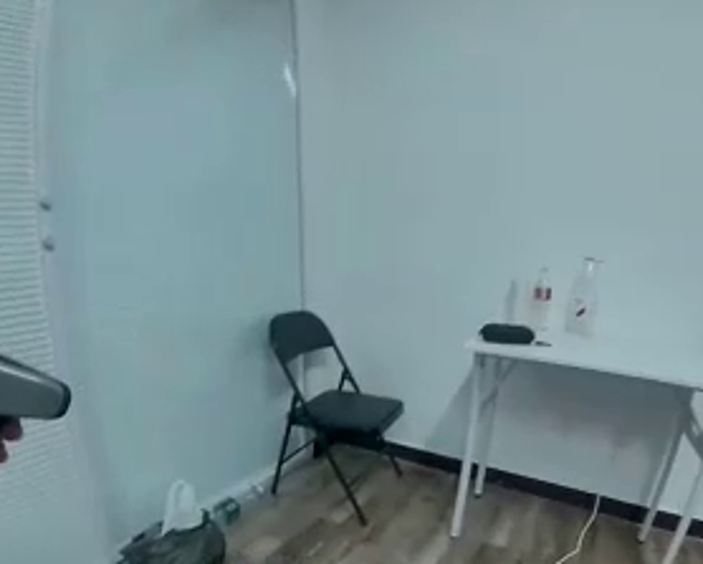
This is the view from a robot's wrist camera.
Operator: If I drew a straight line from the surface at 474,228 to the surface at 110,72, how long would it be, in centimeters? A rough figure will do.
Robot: Approximately 146 centimeters
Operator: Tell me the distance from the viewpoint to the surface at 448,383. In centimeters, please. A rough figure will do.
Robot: Approximately 175 centimeters
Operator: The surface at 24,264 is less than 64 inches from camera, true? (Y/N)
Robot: Y
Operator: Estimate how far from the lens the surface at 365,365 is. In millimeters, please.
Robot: Approximately 1954 millimeters
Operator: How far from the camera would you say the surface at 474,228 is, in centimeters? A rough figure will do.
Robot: Approximately 168 centimeters
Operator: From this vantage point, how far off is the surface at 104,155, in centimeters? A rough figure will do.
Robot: Approximately 101 centimeters
